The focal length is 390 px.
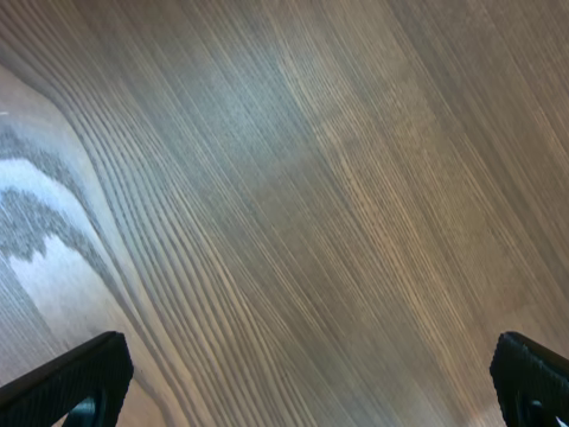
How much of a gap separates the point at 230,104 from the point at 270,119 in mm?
35

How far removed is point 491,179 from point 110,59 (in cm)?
33.5

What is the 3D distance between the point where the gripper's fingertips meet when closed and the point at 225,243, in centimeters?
23.8

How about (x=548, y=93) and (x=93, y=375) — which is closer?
(x=93, y=375)

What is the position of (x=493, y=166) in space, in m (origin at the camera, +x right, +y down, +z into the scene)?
(0.185, -0.042, 0.326)

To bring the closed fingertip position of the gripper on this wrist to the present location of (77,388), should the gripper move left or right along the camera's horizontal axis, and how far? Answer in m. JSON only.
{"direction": "left", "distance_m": 0.047}

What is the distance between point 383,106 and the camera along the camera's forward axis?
1.059ft

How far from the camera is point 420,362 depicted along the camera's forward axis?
33.3 centimetres

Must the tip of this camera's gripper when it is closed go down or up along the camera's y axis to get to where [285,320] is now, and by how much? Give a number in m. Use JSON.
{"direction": "down", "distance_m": 0.058}

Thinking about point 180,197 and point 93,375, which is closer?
point 93,375

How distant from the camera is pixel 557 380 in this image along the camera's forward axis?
0.067 meters

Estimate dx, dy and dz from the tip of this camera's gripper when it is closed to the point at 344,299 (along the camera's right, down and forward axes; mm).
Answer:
(45, 40, 235)

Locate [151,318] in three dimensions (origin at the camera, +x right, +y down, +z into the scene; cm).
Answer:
(-11.0, 8.7, 32.8)

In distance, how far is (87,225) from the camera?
324mm

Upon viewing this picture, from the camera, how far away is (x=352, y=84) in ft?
1.055

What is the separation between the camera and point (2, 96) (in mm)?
319

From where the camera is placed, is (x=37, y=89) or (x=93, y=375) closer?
(x=93, y=375)

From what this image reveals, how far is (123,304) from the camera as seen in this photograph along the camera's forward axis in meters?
0.327

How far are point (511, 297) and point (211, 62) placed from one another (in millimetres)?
332

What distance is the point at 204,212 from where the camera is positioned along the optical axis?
32.4 cm

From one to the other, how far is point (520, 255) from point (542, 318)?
6.3cm

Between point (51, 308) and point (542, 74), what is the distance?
0.465 m

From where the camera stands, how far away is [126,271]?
1.069 ft

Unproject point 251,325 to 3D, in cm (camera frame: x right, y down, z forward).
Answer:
(-2.7, 9.5, 33.0)

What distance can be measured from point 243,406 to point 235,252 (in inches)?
5.26
